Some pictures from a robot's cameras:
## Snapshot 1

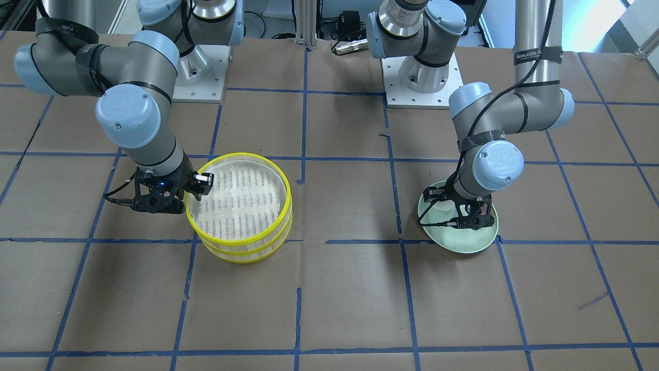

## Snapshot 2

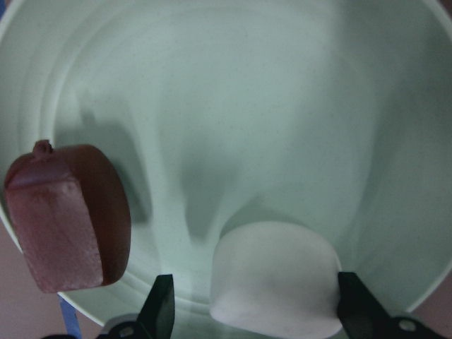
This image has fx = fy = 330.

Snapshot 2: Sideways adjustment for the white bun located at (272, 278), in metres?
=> My estimate is 0.006 m right.
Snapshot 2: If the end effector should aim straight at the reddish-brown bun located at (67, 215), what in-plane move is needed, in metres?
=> Shift 0.072 m left and 0.045 m up.
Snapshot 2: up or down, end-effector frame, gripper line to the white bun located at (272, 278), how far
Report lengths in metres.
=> Approximately 0.016 m up.
